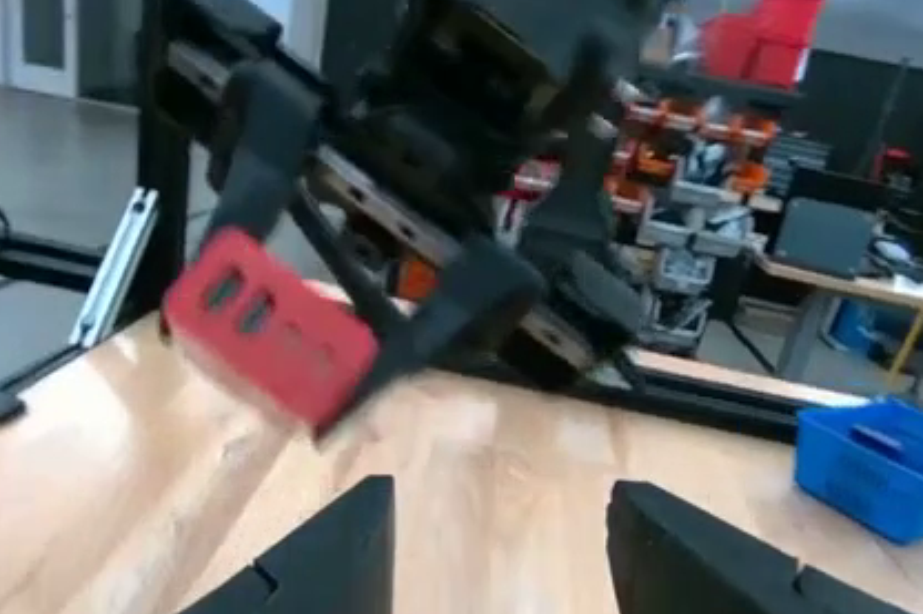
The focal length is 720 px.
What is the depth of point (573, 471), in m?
0.52
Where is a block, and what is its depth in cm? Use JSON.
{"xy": [271, 329], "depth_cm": 16.8}
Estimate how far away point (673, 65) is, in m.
2.00
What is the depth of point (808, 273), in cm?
200.7
